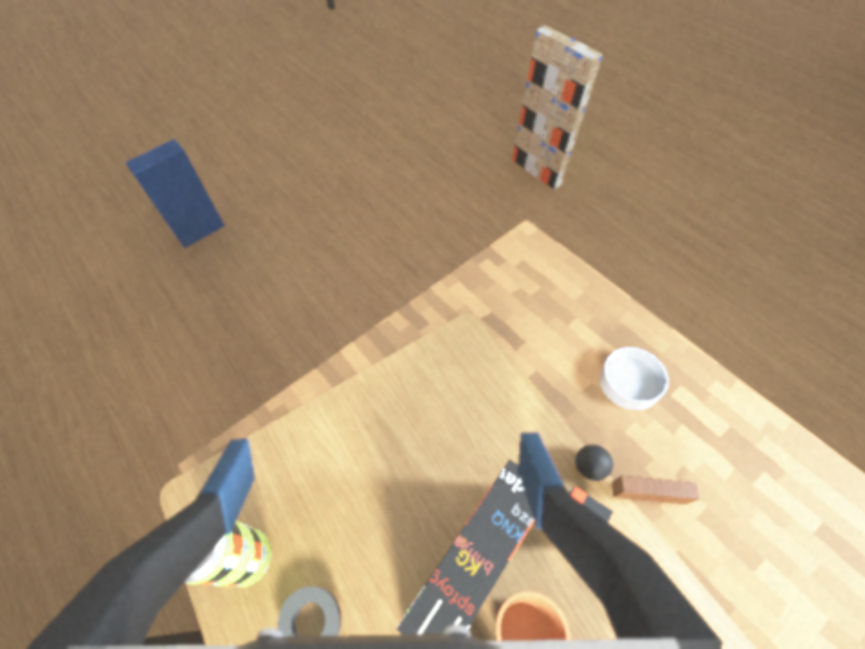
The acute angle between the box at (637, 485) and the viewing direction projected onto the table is 87°.
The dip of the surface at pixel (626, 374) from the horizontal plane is 0°.
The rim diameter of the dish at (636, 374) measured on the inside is 6.5 cm.
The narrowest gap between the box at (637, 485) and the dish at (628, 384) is 8.4 cm.
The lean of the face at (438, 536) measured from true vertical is 90°.
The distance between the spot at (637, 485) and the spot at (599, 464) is 4.0 cm.
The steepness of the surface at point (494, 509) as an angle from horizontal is 0°.
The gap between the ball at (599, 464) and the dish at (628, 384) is 6.6 cm.
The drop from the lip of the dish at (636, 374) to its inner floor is 1.9 cm.
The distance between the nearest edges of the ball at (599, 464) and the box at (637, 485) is 0.7 cm.
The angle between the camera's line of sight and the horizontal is 59°.
